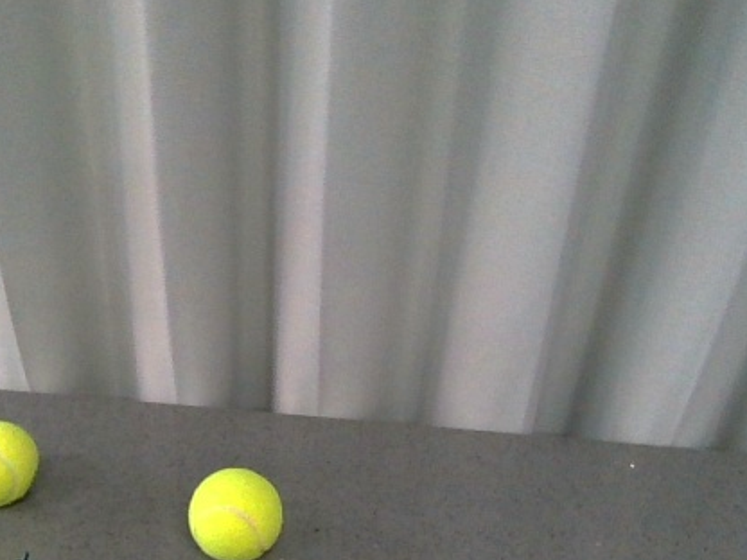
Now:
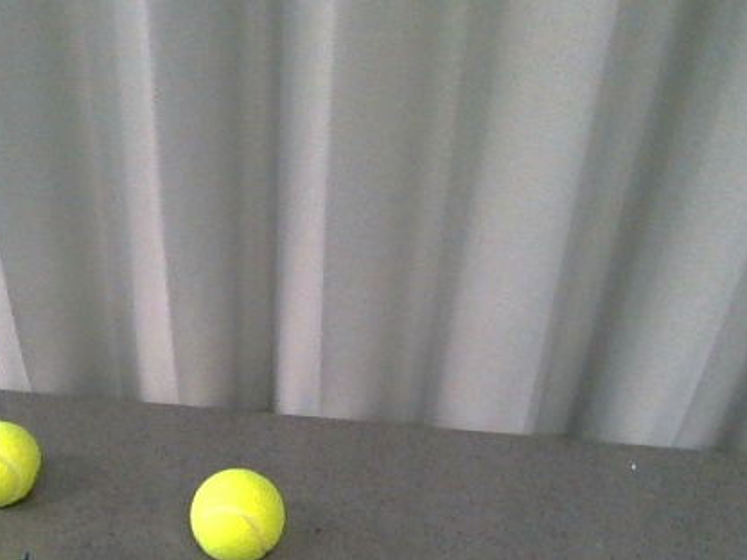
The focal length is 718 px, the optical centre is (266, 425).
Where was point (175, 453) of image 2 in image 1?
[173, 452]
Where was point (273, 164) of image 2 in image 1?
[271, 163]
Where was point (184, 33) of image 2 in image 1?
[181, 32]
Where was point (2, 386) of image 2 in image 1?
[0, 386]
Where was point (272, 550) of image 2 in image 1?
[270, 549]
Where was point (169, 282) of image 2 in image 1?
[167, 282]
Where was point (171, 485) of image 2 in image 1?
[169, 485]
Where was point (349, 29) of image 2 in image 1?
[346, 28]
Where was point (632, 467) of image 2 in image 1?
[631, 466]
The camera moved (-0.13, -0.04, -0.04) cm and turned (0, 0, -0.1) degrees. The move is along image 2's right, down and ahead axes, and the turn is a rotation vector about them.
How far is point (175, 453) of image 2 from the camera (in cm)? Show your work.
In image 1: (173, 452)
Lens distortion: small
Corrected for the turn = (173, 452) rotated by (0, 0, 0.1) degrees = (173, 452)
Shift in x = 173 - 175 = -2 px, too small to triangulate
Depth by eye ≈ 64.7 cm
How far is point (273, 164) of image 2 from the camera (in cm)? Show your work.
In image 1: (271, 163)
Lens distortion: small
Corrected for the turn = (271, 163) rotated by (0, 0, 0.1) degrees = (271, 163)
Shift in x = 271 - 273 = -2 px, too small to triangulate
Depth by eye ≈ 60.5 cm
